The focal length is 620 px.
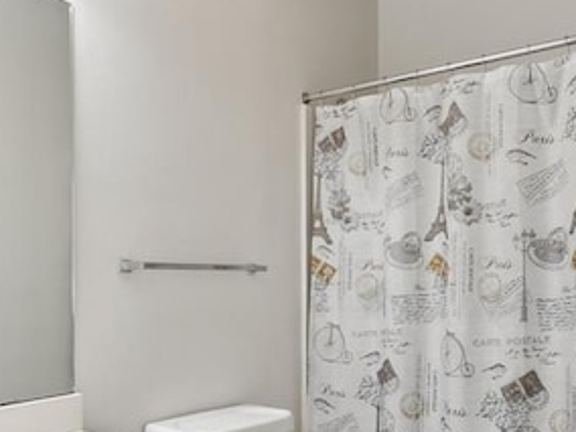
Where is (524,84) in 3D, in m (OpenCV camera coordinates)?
(0.73, -0.40, 2.07)

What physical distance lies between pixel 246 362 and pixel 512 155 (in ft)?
3.64

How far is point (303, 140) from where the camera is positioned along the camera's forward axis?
2.51 meters

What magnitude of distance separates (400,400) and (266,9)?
1507 millimetres

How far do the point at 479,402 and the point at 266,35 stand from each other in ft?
4.91

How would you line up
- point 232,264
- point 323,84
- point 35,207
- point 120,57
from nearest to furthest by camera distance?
point 35,207, point 120,57, point 232,264, point 323,84

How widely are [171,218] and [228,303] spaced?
1.27 feet

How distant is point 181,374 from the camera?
6.14 feet

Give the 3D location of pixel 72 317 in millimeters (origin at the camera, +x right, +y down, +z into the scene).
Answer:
(-569, 267, 1551)

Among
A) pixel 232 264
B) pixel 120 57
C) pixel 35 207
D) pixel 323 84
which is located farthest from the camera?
pixel 323 84

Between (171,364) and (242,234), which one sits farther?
(242,234)

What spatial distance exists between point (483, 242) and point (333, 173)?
2.07 feet

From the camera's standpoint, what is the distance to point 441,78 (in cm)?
279

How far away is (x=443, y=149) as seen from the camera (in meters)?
2.20

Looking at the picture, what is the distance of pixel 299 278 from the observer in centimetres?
247

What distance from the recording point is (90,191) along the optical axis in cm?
165

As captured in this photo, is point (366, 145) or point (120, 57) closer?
point (120, 57)

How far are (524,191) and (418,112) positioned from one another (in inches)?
18.1

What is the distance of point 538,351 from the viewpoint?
6.49 feet

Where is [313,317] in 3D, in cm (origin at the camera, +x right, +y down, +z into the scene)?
(9, 41, 243)

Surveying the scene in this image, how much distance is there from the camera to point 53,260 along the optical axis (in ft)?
5.00

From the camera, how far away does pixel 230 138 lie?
85.1 inches
